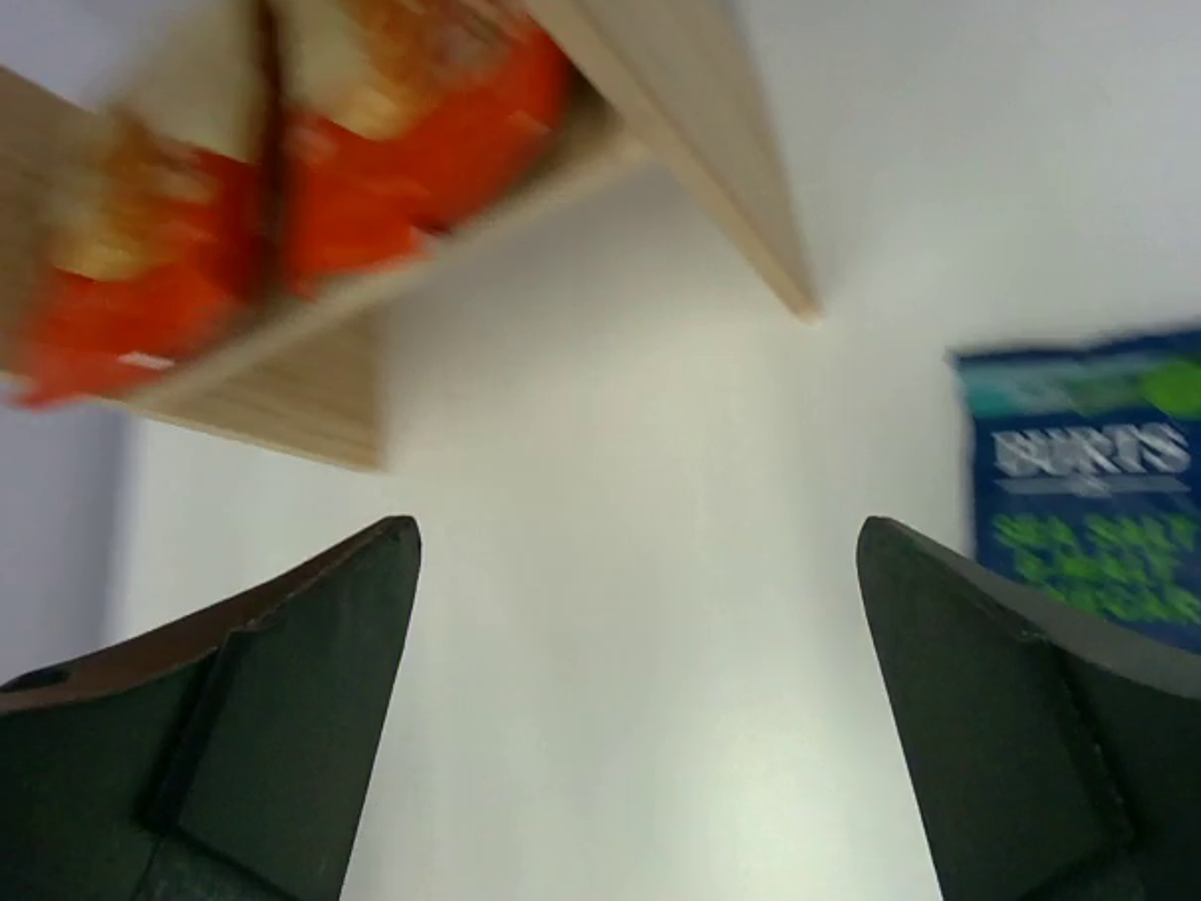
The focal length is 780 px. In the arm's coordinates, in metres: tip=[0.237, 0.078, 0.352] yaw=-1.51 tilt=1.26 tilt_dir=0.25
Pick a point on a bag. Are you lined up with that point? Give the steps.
Bag: at (1100, 475)
Going straight down, the gripper lands at: (957, 639)
Error right in the image ≈ 0.083 m
Error up in the image ≈ 0.072 m
Image right, in the arm's axes = (cos(yaw), sin(yaw)) = (cos(-1.51), sin(-1.51)) = (0.061, -0.998)
Image up, in the arm's axes = (-sin(yaw), cos(yaw)) = (0.998, 0.061)
Move = error right · image right + error up · image up = 0.083 · (0.061, -0.998) + 0.072 · (0.998, 0.061) = (0.077, -0.078) m
Goal = tip + move = (0.237, 0.078) + (0.077, -0.078) = (0.314, 0.000) m
Length of the move = √(0.077² + (-0.078)²) = 0.110 m
Lined up (within 0.02 m)? 0.110 ≥ 0.02, so no
